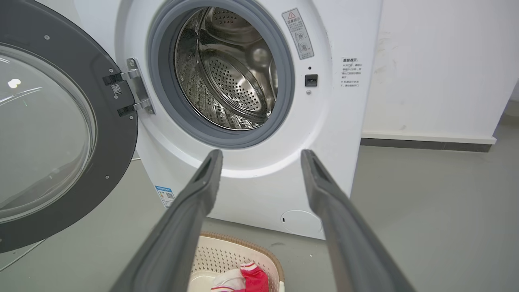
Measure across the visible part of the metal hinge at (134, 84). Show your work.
True size ≈ 11.5 cm
Edges: (126, 61), (143, 108)
Size in pixels = √((143 - 126)² + (108 - 61)²) = 50 px
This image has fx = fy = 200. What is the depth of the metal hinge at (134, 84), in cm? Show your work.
Distance = focal length × true size / size in pixels = 200 × 11.5 / 50 = 46.0 cm
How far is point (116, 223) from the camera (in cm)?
74.8
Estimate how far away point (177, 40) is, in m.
0.472
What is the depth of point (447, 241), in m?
0.553
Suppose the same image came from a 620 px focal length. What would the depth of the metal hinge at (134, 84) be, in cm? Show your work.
Distance = focal length × true size / size in pixels = 620 × 11.5 / 50 = 142.6 cm
